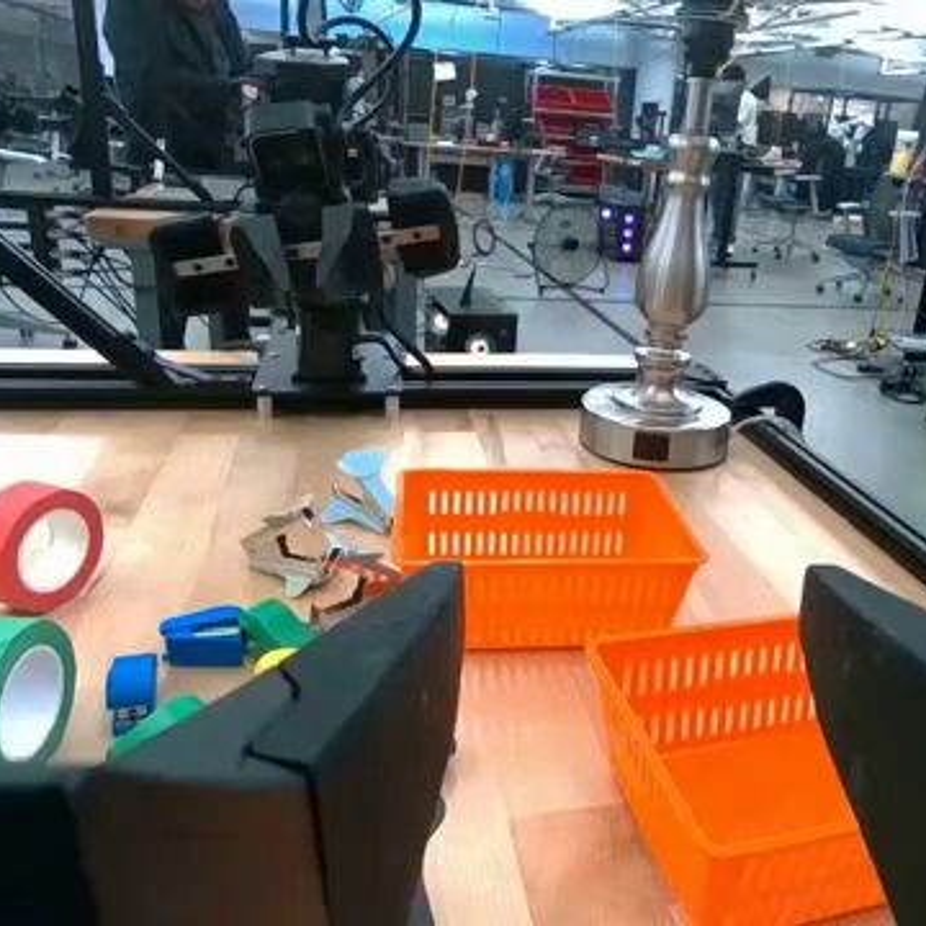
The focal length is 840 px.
Going 0.2m along the direction the fingers point: short of the orange tape roll near (34, 538) still?

Yes

The orange tape roll near (34, 538), left of the hand or right of it?

Left

Please estimate how far the orange basket near (572, 541) lies ahead of the gripper tips along its pointing axis. Use m. No need to be exact.

Approximately 0.36m

